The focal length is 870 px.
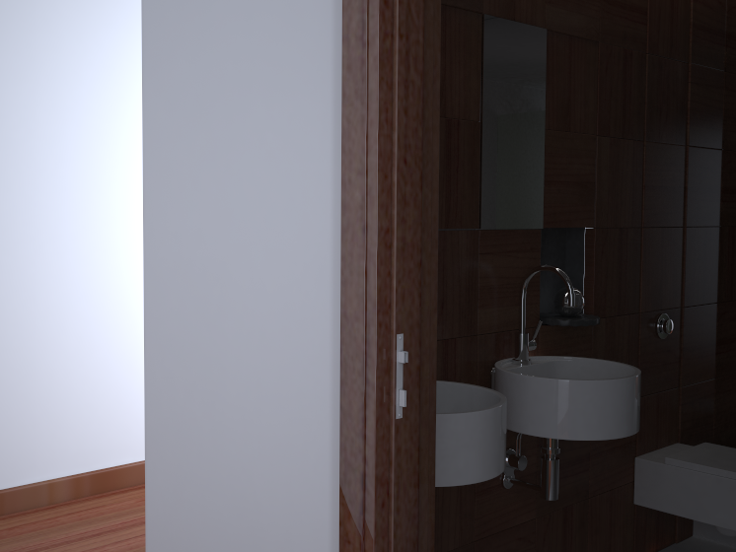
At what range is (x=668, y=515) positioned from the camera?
3553 millimetres

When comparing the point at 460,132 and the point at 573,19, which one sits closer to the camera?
the point at 460,132

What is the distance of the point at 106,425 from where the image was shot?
406 cm

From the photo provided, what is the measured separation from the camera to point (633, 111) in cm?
321

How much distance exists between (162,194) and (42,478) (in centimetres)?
244

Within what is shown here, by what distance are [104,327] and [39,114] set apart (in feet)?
3.31

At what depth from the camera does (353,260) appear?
1.41m

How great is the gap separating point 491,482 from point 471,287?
62 centimetres

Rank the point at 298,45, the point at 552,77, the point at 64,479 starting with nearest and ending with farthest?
the point at 298,45, the point at 552,77, the point at 64,479

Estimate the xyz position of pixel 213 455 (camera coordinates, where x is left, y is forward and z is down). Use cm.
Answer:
(32, 181, 38)

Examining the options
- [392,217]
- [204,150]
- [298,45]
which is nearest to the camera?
[392,217]

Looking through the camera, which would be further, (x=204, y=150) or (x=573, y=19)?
(x=573, y=19)

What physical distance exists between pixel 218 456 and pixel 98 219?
2450mm

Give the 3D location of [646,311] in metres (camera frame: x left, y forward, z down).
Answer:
(-1.04, 3.35, 0.13)

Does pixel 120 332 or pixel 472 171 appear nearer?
pixel 472 171

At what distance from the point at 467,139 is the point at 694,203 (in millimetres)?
1400

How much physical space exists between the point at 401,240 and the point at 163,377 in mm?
806

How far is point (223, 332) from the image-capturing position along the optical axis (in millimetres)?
1770

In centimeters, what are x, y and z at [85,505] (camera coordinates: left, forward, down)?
(127, 388, 103)

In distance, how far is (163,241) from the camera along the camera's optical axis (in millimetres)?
1923

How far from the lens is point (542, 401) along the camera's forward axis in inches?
96.6

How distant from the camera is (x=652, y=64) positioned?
3282 millimetres

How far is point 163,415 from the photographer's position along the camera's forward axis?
1953 mm
